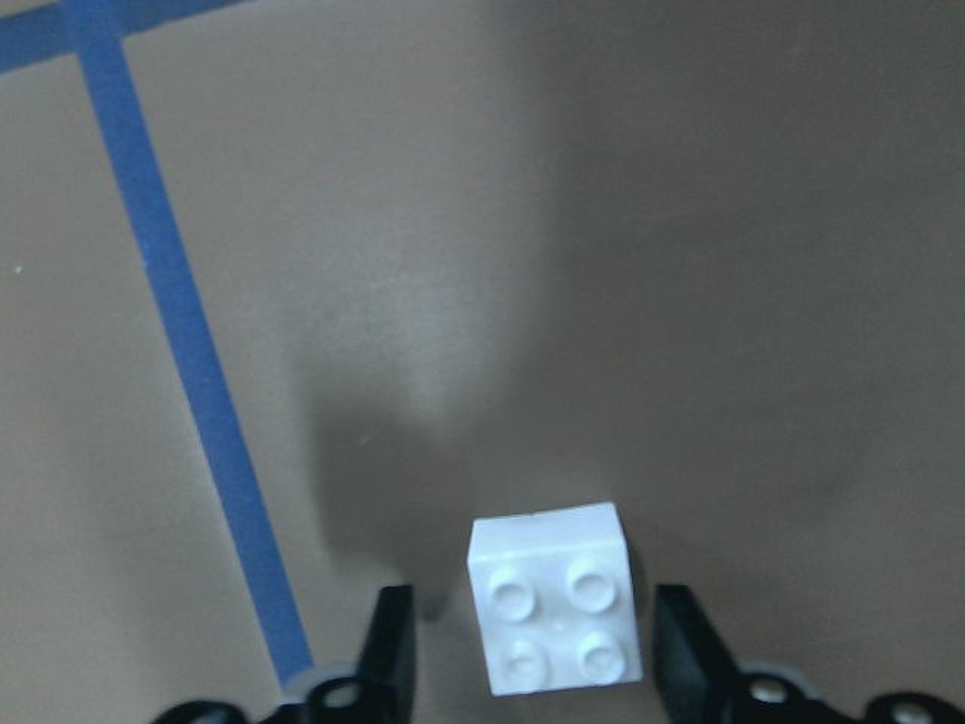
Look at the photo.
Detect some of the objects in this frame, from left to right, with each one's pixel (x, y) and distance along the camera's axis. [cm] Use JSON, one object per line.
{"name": "blue tape", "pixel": [36, 35], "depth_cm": 14.6}
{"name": "blue tape", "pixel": [91, 26], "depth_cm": 14.5}
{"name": "white toy brick", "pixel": [554, 595], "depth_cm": 14.4}

